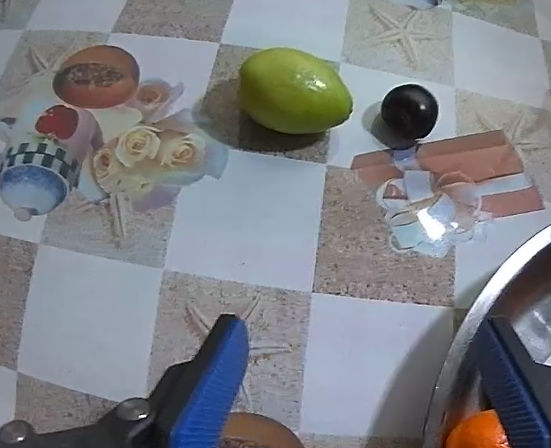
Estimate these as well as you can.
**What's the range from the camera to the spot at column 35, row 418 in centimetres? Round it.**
17 cm

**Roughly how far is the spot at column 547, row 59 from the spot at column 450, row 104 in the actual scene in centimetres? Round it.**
9 cm

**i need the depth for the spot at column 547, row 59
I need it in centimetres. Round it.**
24 cm

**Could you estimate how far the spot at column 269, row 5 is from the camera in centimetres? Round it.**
24 cm

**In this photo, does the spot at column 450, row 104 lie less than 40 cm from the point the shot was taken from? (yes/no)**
yes

